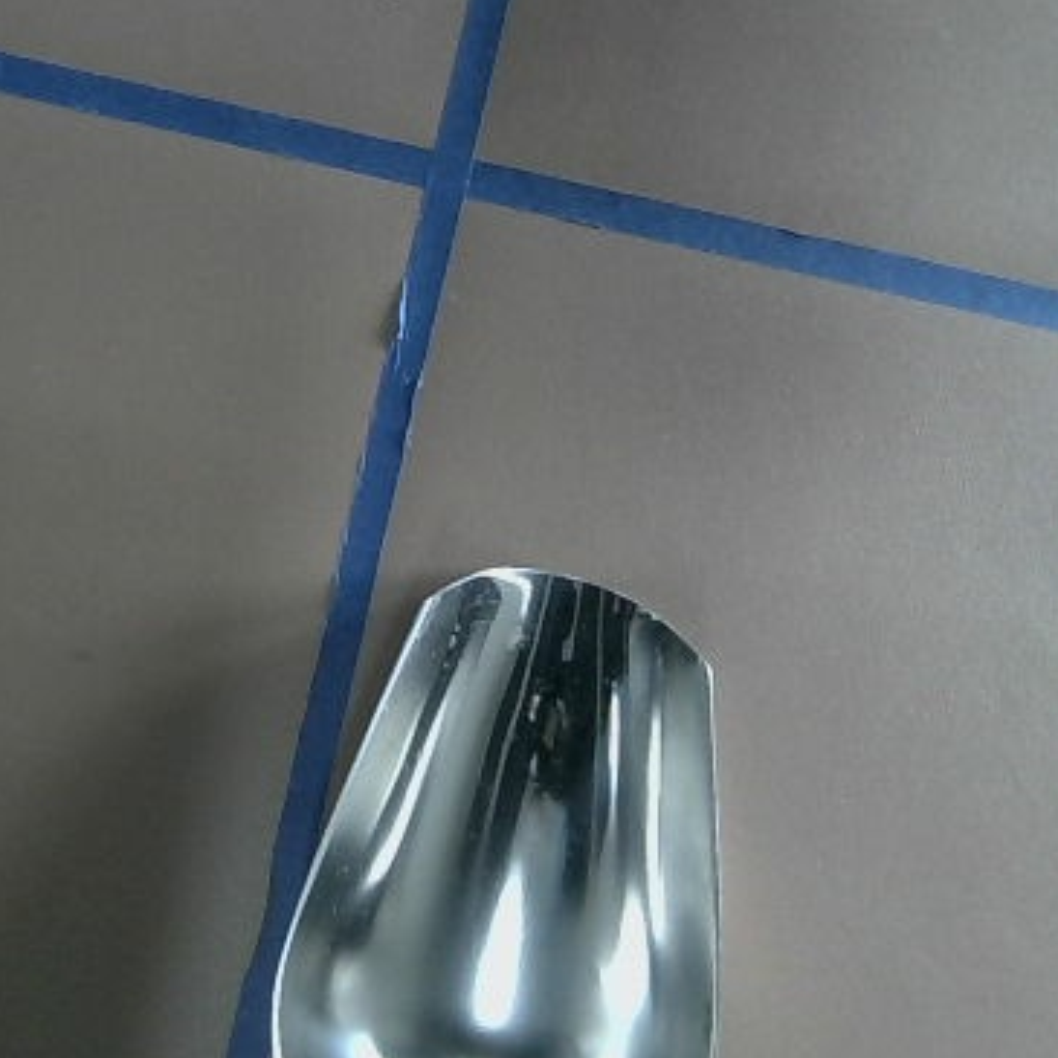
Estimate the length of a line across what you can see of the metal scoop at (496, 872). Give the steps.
True size ≈ 9.7 cm
Opposite edges: (311, 872), (717, 872)
Apparent size = 717 - 311 = 406 px
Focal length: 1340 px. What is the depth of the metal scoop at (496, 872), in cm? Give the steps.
Depth = focal length * true size / apparent size = 1340 * 9.7 / 406 = 32.0 cm
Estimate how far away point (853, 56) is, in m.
0.342
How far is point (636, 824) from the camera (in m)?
0.317
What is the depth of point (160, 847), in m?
0.333
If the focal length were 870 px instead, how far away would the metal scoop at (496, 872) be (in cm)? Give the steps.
Depth = focal length * true size / apparent size = 870 * 9.7 / 406 = 20.8 cm
